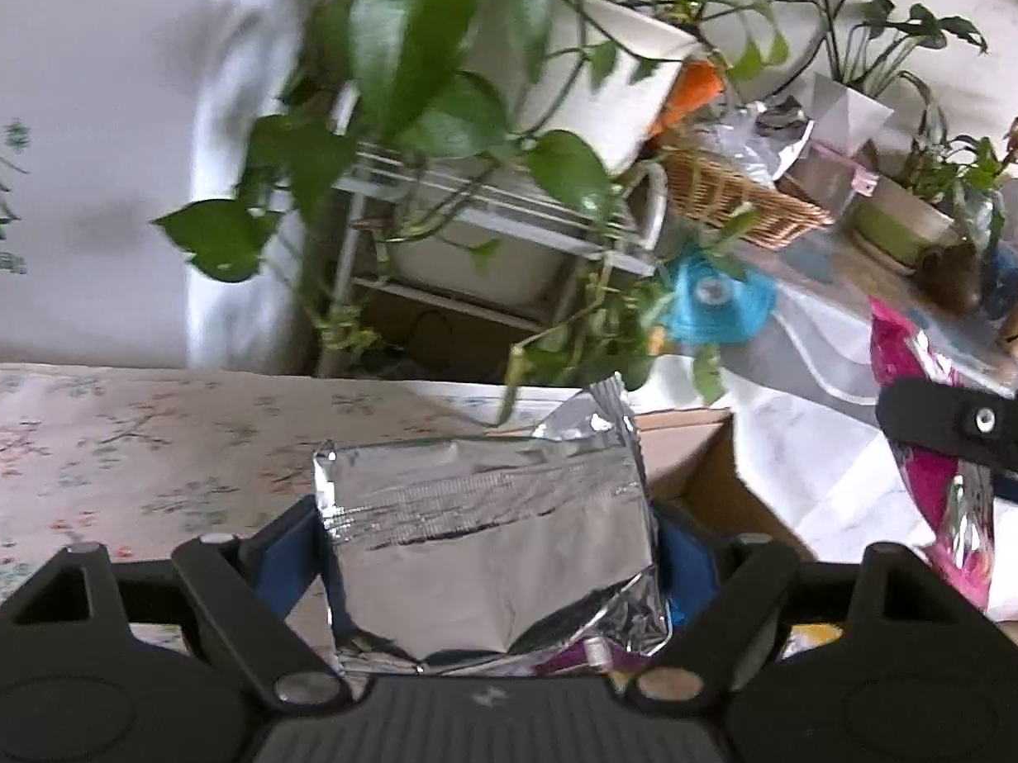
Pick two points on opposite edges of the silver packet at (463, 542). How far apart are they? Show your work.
True size ≈ 6.9 cm
Endpoints: (327, 563), (651, 514)
Size in pixels = √((651 - 327)² + (563 - 514)²) = 328 px
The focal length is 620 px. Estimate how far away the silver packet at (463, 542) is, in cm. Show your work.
Distance from the camera = focal length × true size / size in pixels = 620 × 6.9 / 328 = 13.0 cm
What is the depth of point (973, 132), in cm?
64.3
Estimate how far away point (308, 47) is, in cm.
41.9
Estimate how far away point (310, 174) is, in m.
0.336
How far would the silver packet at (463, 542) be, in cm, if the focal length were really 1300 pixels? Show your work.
Distance from the camera = focal length × true size / size in pixels = 1300 × 6.9 / 328 = 27.3 cm
